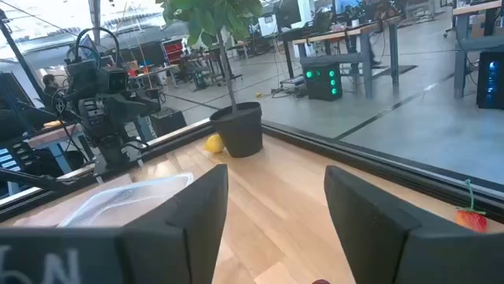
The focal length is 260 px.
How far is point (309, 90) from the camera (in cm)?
387.8
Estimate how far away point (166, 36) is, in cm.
440.7
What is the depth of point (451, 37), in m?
3.987
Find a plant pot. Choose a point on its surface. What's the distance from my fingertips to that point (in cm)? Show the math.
Where the fingertips would meet: at (277, 186), depth ~ 10.9 cm
Plant pot: at (239, 127), depth ~ 53.9 cm
Forward = object depth - fingertip depth = 53.9 - 10.9 = 43.0 cm
Right of the fingertips ~ -4.0 cm
Down from the fingertips ~ -5.0 cm
Straight-line distance = sqrt(forward**2 + right**2 + down**2) = sqrt(43.0**2 + (-4.0)**2 + (-5.0)**2) = 43.5 cm
